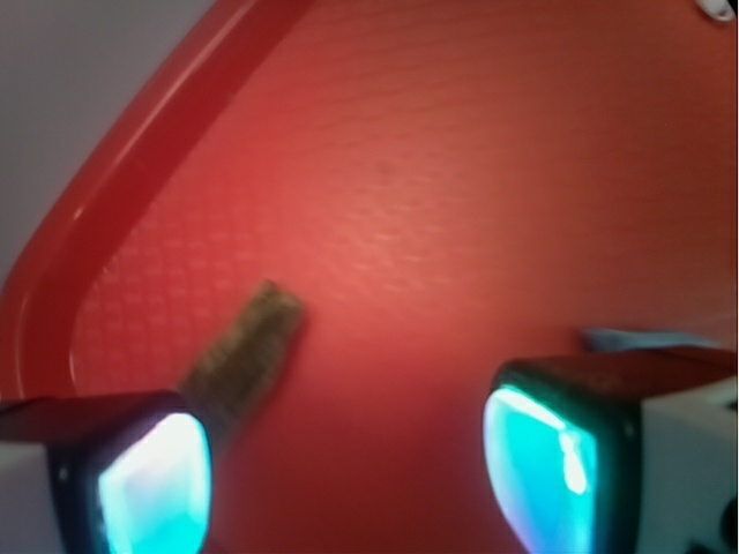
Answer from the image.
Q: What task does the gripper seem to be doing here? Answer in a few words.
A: Reaching for something on a tray
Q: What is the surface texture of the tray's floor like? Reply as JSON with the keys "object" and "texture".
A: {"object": "tray floor", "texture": "small raised bumps in a repeating pattern"}
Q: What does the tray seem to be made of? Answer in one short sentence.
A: The tray seems to be made of plastic.
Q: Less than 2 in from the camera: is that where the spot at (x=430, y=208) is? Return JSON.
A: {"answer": false}
